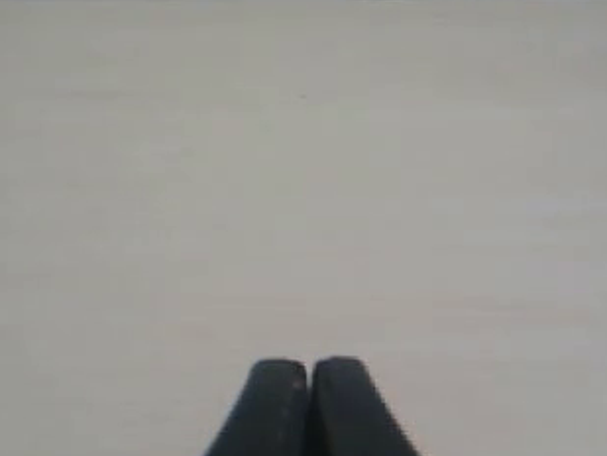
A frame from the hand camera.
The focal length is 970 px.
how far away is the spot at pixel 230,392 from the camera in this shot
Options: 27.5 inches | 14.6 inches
14.6 inches
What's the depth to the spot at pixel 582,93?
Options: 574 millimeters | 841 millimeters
574 millimeters
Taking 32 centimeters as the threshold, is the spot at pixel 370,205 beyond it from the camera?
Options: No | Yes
Yes
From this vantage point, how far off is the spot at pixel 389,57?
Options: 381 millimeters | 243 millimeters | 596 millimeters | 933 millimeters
596 millimeters
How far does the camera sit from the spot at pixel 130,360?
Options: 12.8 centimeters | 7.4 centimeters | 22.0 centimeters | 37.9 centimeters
37.9 centimeters
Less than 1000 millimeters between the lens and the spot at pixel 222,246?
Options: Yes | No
Yes
